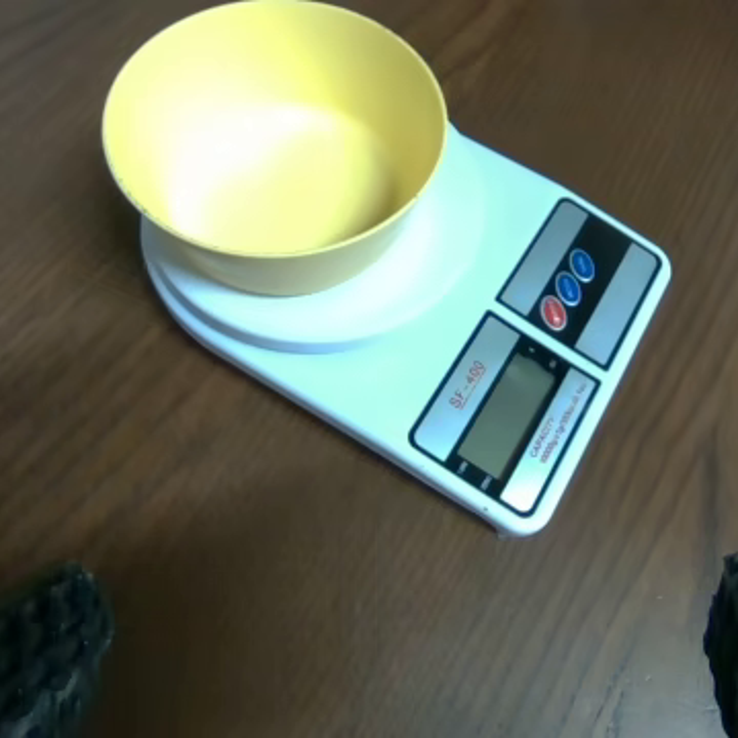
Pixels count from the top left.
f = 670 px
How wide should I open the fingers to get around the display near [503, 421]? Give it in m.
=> 0.019 metres.
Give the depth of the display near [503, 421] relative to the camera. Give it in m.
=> 0.260 metres.
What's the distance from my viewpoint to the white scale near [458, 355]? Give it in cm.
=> 26.6 centimetres.
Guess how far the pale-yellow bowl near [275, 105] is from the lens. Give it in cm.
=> 28.1 centimetres.
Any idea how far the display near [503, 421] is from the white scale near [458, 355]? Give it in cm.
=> 3.2 centimetres.
